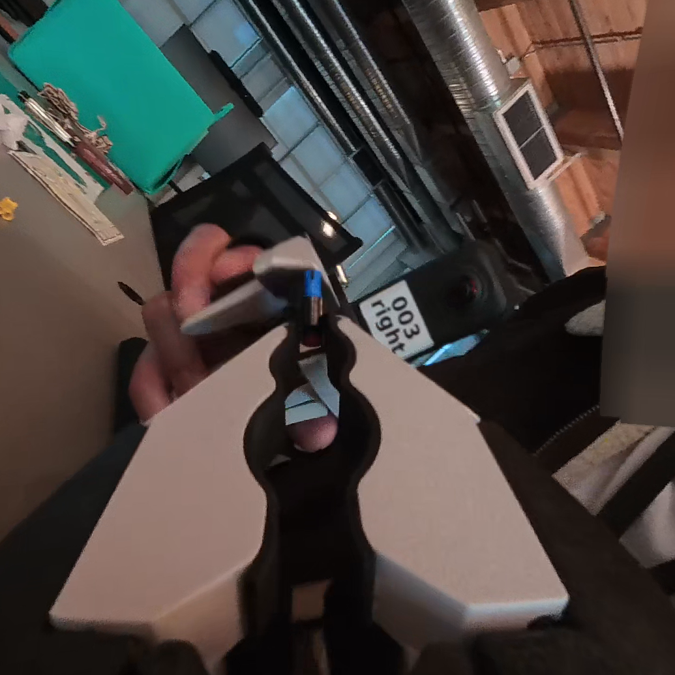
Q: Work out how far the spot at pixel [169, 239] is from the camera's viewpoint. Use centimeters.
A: 132.6 cm
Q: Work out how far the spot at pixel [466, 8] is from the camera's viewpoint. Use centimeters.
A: 357.9 cm
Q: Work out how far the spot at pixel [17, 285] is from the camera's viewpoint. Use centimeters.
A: 34.4 cm
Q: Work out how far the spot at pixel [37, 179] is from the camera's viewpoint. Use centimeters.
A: 58.8 cm
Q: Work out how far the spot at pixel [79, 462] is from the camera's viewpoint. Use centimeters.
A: 25.0 cm
